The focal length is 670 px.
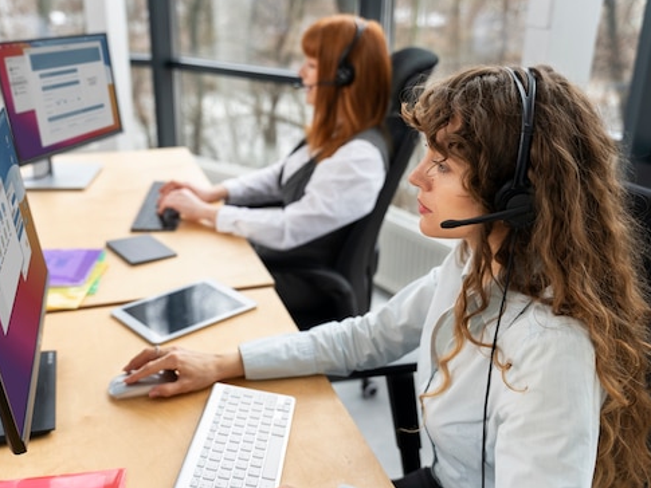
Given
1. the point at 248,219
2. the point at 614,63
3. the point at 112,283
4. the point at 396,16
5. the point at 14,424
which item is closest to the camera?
the point at 14,424

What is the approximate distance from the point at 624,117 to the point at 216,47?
209cm

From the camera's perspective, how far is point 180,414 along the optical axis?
40.6 inches

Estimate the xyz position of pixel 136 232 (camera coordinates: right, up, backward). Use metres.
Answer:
(-0.51, 0.03, -1.77)

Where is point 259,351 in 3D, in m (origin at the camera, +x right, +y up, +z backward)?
(-0.11, -0.18, -1.13)

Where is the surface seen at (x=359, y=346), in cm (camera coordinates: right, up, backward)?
(6, -19, -121)

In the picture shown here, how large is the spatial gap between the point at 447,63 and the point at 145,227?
1.48 meters

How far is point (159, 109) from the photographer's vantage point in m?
3.55

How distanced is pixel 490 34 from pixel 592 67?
48cm

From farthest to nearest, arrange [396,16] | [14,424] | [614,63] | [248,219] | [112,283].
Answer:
[396,16] > [614,63] > [248,219] > [112,283] > [14,424]

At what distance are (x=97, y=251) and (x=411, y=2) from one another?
176cm

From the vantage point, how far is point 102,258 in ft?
5.20

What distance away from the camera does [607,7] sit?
6.73ft

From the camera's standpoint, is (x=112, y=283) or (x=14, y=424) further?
(x=112, y=283)

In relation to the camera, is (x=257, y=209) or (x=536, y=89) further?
(x=257, y=209)

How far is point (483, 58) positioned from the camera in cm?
254

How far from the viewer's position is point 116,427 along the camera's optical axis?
1003mm

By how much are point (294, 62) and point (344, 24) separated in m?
1.39

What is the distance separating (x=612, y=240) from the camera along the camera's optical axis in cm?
88

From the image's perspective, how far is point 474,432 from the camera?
922 mm

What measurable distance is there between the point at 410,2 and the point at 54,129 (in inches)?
59.5

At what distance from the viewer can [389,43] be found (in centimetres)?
284
